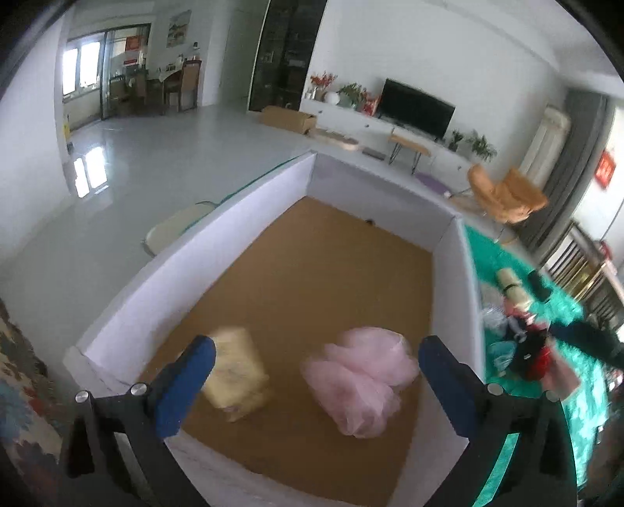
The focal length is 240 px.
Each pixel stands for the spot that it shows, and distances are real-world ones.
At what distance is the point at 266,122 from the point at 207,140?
814 millimetres

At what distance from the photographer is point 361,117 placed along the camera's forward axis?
2360mm

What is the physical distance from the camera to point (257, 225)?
337 mm

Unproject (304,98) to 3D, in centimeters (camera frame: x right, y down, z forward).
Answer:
(-14.4, -212.9, 246.2)

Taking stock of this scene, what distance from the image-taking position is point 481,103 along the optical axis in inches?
69.56

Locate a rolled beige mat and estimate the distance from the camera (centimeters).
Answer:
(509,285), 41.6 centimeters

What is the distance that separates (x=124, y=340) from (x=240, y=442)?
139 mm

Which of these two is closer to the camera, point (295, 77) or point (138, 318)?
point (138, 318)

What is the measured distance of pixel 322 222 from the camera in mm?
423

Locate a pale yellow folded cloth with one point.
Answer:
[236,376]

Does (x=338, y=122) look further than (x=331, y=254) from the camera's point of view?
Yes

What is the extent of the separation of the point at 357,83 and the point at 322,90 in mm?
451

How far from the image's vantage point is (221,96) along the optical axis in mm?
3058

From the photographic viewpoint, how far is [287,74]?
232.2 cm

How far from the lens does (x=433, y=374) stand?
0.087 metres

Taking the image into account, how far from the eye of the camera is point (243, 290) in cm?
28.8

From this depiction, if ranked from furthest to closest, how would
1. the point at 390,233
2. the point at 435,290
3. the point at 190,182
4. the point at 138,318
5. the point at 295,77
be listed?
the point at 295,77, the point at 190,182, the point at 390,233, the point at 435,290, the point at 138,318

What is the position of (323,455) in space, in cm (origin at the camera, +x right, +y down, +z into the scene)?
(0.8, 17.8, 17.7)

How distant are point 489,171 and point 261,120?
290.7 cm

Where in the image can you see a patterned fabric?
(20,374)

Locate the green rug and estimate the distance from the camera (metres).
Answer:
(503, 254), 0.553 metres

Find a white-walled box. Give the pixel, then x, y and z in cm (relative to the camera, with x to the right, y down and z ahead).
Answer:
(218, 230), at (-10.7, -4.1, 24.8)
